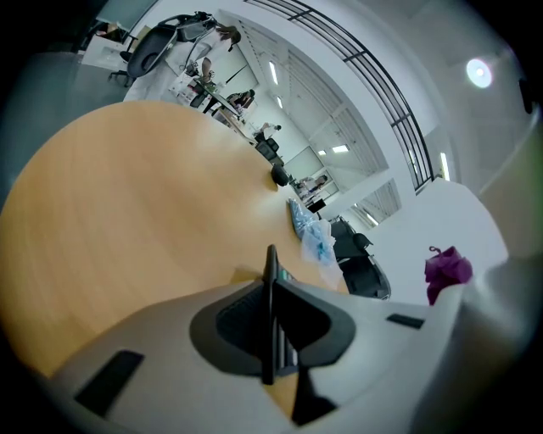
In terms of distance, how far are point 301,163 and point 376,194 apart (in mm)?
3067

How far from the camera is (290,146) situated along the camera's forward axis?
5317 millimetres

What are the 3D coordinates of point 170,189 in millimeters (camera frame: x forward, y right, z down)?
(124, -113, -31)

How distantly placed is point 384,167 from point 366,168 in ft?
4.214

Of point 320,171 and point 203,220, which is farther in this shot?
point 320,171

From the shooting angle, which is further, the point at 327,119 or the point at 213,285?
the point at 327,119

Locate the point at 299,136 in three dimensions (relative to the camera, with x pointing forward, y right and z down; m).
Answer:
(4.894, 1.323, -3.453)

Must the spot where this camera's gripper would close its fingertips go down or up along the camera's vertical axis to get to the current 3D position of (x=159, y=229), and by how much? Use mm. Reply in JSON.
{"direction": "up", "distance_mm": 41}

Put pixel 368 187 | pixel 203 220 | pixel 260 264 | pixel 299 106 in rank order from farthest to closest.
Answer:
pixel 299 106 → pixel 368 187 → pixel 260 264 → pixel 203 220

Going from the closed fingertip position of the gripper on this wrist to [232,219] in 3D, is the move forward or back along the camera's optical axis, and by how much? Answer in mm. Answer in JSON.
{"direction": "forward", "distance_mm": 76}

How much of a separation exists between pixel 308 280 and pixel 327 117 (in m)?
4.127

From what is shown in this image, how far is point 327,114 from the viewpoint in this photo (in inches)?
107.97

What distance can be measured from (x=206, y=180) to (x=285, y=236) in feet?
0.670

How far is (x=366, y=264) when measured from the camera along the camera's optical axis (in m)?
1.156

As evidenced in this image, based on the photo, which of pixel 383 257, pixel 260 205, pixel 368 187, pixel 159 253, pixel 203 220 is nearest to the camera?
pixel 159 253

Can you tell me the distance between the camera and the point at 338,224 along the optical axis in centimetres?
196.2

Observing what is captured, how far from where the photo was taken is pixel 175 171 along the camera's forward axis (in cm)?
14.2

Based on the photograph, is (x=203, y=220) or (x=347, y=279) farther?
(x=347, y=279)

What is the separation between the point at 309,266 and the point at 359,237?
58.78 inches

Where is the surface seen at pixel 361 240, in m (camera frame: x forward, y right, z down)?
(1.333, 1.106, 0.293)

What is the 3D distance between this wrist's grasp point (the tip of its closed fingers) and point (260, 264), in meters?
0.072

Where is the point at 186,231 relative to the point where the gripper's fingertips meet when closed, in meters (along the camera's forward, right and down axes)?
(0.005, -0.091, -0.037)

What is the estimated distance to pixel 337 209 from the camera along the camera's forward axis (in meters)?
2.298

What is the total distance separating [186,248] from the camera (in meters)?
0.106

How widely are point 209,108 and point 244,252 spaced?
2.061 m

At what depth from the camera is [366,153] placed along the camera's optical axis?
2545 mm

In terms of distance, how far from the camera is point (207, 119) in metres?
0.343
